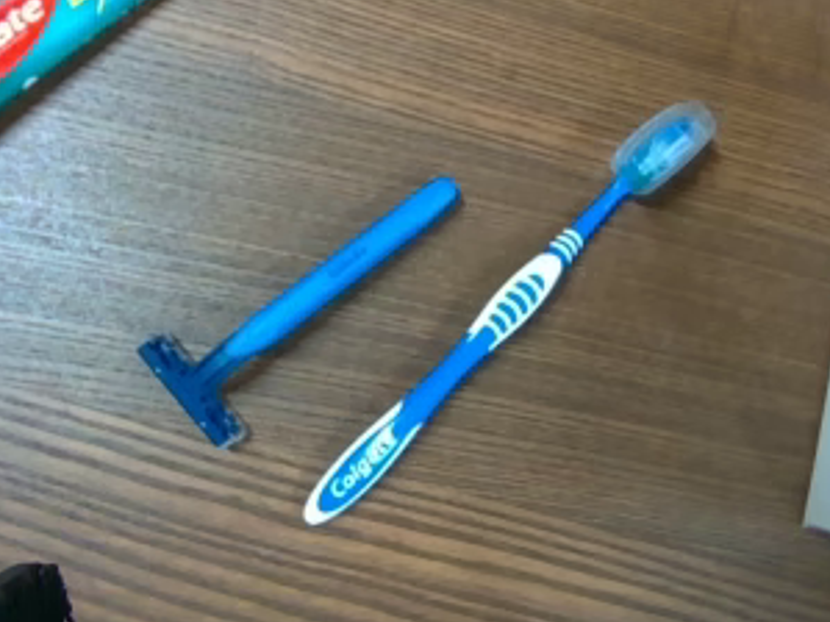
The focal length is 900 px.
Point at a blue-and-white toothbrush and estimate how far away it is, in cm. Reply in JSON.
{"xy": [675, 134], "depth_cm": 30.4}
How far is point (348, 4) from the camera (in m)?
0.311
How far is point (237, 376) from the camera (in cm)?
29.1
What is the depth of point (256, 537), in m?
0.287
